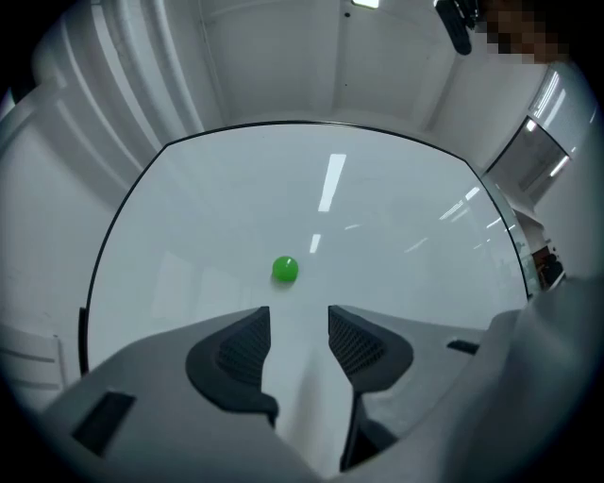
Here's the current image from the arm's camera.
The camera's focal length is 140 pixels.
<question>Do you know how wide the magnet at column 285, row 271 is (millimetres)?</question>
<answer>Around 29 millimetres.</answer>
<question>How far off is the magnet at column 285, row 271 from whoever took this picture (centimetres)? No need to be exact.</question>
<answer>Around 16 centimetres.</answer>
